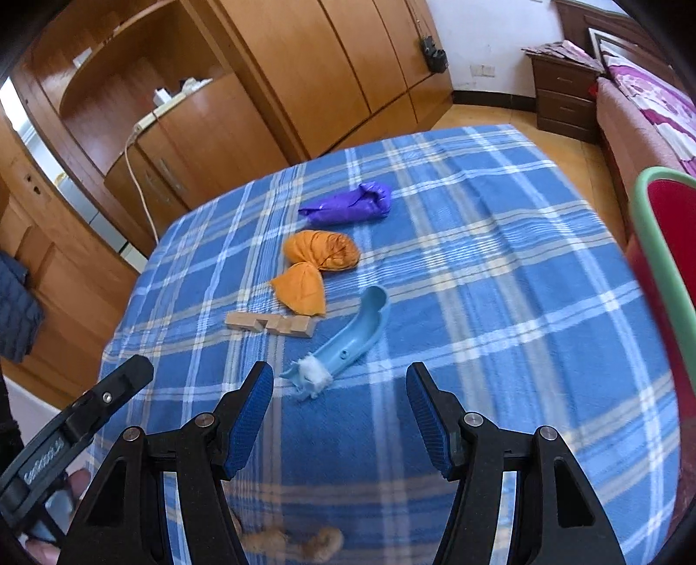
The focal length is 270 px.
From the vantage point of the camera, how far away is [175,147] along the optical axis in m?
0.55

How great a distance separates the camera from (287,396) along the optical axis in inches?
5.92

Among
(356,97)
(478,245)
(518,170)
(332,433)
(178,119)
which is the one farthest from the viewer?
(356,97)

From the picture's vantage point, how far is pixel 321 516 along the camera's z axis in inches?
4.06

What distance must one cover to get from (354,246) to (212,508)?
0.17 meters

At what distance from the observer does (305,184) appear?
11.30 inches

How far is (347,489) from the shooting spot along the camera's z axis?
109mm

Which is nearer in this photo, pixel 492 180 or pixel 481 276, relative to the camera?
pixel 481 276

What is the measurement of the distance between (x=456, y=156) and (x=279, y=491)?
31.0 cm

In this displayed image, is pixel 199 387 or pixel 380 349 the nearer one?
pixel 380 349

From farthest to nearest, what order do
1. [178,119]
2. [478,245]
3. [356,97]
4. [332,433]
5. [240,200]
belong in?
[356,97]
[178,119]
[240,200]
[478,245]
[332,433]

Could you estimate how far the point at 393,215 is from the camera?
206 millimetres

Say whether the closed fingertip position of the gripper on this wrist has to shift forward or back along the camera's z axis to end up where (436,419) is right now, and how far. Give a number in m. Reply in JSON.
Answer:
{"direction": "back", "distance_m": 0.052}

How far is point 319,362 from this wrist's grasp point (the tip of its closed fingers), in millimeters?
20

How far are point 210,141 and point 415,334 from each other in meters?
0.76

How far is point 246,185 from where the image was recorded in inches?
14.02

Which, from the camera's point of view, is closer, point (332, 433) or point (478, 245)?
point (332, 433)

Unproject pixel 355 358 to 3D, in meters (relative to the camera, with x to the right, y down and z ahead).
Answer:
(0.007, 0.034, 0.147)

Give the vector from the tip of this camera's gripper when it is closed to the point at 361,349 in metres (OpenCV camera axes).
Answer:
(0.009, -0.008, 0.018)

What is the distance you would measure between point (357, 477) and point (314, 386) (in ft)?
0.17

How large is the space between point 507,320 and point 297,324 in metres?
0.12

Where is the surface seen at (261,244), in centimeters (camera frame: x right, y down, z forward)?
(-7.8, -5.1, 24.8)

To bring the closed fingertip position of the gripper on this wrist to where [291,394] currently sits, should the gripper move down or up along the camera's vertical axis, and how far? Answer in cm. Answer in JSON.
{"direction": "down", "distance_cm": 2.1}

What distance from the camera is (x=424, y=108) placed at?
1.21 metres

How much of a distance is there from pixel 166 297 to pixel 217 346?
139 mm

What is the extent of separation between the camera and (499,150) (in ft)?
0.70

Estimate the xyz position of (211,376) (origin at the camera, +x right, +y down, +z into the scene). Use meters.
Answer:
(-0.099, 0.060, 0.180)
